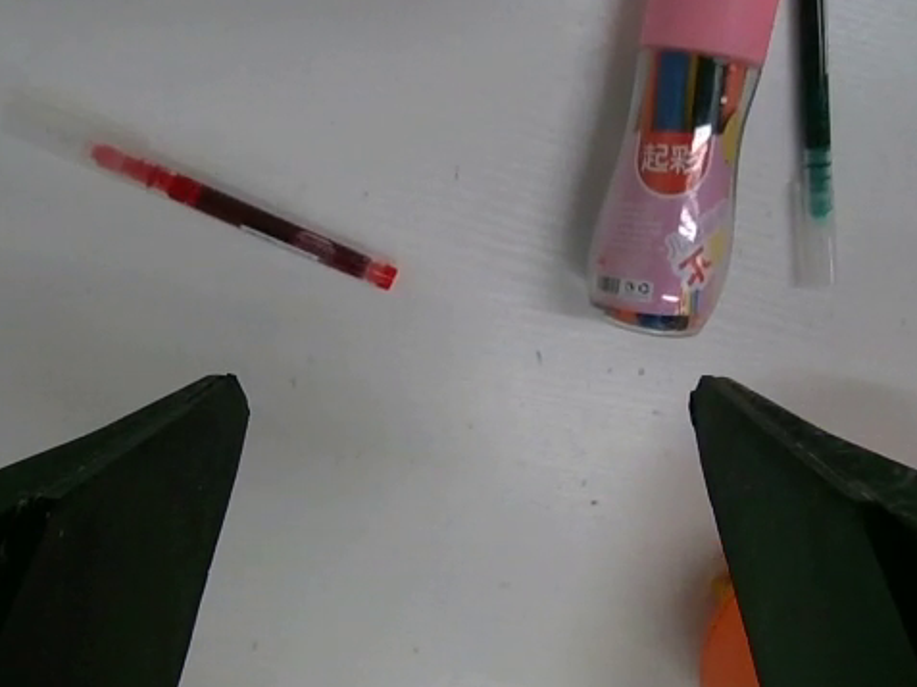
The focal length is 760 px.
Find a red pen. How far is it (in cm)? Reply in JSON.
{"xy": [79, 135], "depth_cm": 26.3}
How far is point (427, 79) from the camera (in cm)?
26.9
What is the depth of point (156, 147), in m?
0.27
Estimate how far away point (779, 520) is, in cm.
10.7
